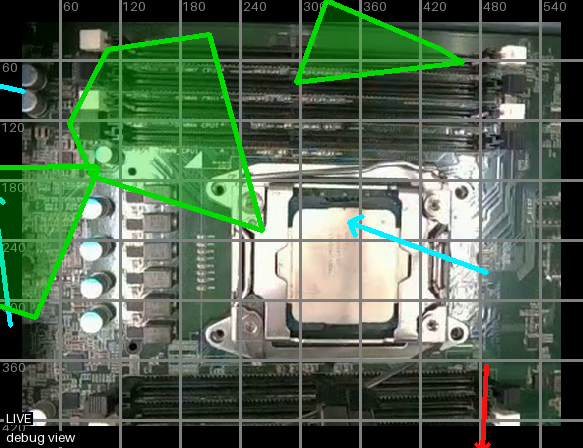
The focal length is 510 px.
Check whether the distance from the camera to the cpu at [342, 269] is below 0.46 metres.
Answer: Yes
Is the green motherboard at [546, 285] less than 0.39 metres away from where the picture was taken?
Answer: Yes
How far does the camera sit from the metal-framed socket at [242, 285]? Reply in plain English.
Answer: The distance from the camera to the metal-framed socket at [242, 285] comes out to 0.194 metres.
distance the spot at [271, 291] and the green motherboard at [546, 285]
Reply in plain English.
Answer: The 3D distance between the spot at [271, 291] and the green motherboard at [546, 285] comes to 0.112 metres.
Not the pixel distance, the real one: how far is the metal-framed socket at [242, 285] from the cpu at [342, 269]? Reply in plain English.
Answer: The metal-framed socket at [242, 285] and the cpu at [342, 269] are 0.038 metres apart.
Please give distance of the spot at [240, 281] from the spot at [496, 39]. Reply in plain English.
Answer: Measured in 3D, the distance from the spot at [240, 281] to the spot at [496, 39] is 0.137 metres.
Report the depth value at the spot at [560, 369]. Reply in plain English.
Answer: The spot at [560, 369] has a depth from the camera of 0.205 metres.
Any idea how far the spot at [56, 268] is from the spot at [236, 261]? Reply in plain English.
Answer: The 3D distance between the spot at [56, 268] and the spot at [236, 261] comes to 0.068 metres.
